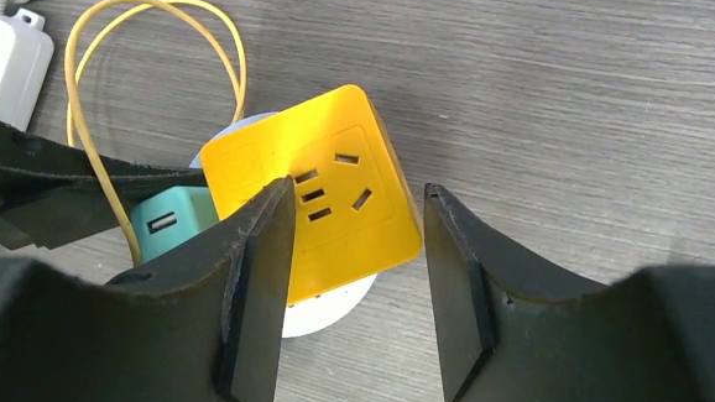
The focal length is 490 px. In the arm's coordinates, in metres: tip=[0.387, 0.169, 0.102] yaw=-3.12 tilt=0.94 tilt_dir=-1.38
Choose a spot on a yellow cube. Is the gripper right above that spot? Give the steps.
Yellow cube: pixel (337, 183)
Going straight down, the gripper lands at: (361, 197)
Offset right in the picture ≈ -0.008 m
Offset up in the picture ≈ 0.004 m
Picture right, in the arm's axes = (cos(yaw), sin(yaw)) = (cos(-3.12), sin(-3.12)) = (-1.000, -0.022)
Picture up, in the arm's axes = (-sin(yaw), cos(yaw)) = (0.022, -1.000)
Move = offset right × picture right + offset up × picture up = -0.008 × (-1.000, -0.022) + 0.004 × (0.022, -1.000) = (0.008, -0.004) m
Target = tip + move = (0.387, 0.169) + (0.008, -0.004) = (0.395, 0.165) m
Distance to move = √(0.008² + (-0.004)²) = 0.009 m
Lined up (within 0.02 m)? 0.009 < 0.02, so yes
